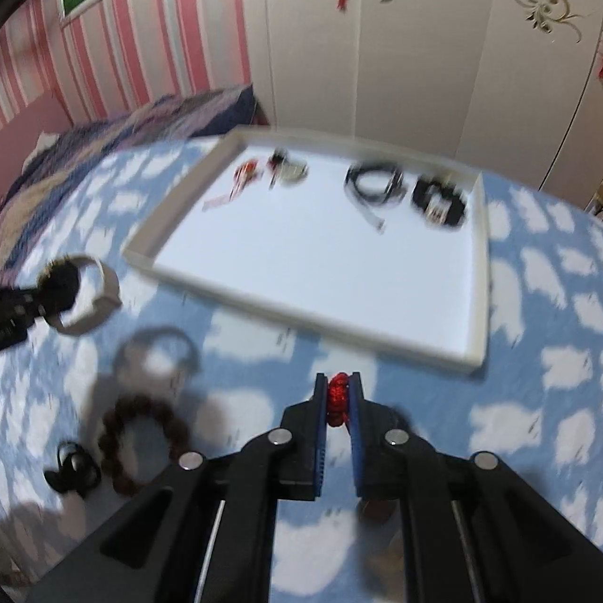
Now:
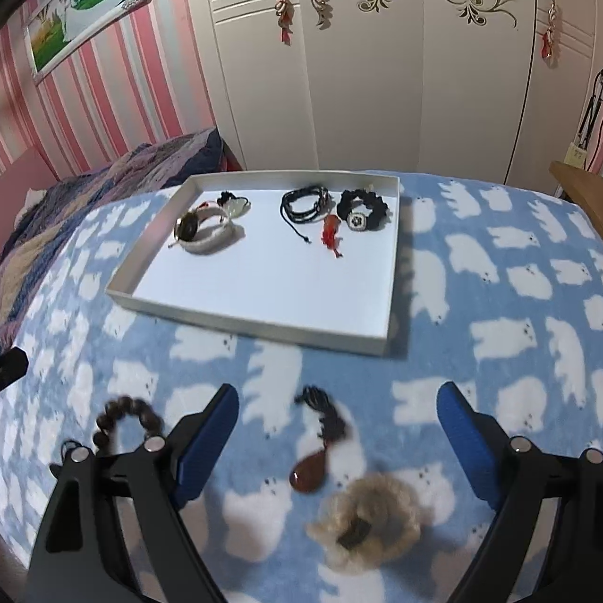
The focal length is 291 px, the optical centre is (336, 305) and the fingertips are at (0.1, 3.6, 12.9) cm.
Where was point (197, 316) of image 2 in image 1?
[244, 300]
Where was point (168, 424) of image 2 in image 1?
[198, 436]
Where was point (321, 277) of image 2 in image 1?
[396, 274]
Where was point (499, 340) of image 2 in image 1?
[565, 369]
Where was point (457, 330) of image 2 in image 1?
[531, 354]
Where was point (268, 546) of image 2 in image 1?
[324, 579]
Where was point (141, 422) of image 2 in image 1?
[165, 430]
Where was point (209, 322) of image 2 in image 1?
[259, 310]
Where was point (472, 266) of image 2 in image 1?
[544, 286]
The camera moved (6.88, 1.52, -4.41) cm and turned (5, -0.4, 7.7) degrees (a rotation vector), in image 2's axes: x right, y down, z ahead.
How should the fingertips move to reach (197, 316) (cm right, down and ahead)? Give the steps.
Match in image 1: (244, 300)
Lens distortion: too large to triangulate
Depth ≈ 25.3 cm
Right of the camera ≈ -13.1 cm
Down from the camera ≈ 1.0 cm
Offset = (right, down, depth) - fingertips = (-13.1, 1.0, 25.3) - (0.1, 3.6, 12.9) = (-13.2, -2.6, 12.4) cm
Is that point where the fingertips would close? no
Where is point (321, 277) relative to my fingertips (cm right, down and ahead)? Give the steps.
Match in image 1: (396, 274)
Lens distortion: small
Corrected for the turn = (396, 274) rotated by (-5, 0.4, -7.7) degrees = (395, 292)
Parallax in x = 395 - 321 = 74 px
Pixels from centre = 395 - 336 = 59 px
Depth = (focal length * move right - pixels from centre * move ahead) / parallax = (291 * 6.88 - 59 * (-4.41)) / 74 = (2002.08 - (-260.19)) / 74 = 2262.27 / 74 = 30.6 cm
Right of the camera = (x - centre x) * depth / focal length = (321 - 336) * 30.6 / 291 = -1.6 cm
Down from the camera = (y - centre y) * depth / focal length = (277 - 305) * 30.6 / 291 = -2.9 cm
Offset = (right, down, depth) - fingertips = (-1.6, -2.9, 30.6) - (0.1, 3.6, 12.9) = (-1.7, -6.5, 17.7) cm
Is that point where the fingertips would close? no
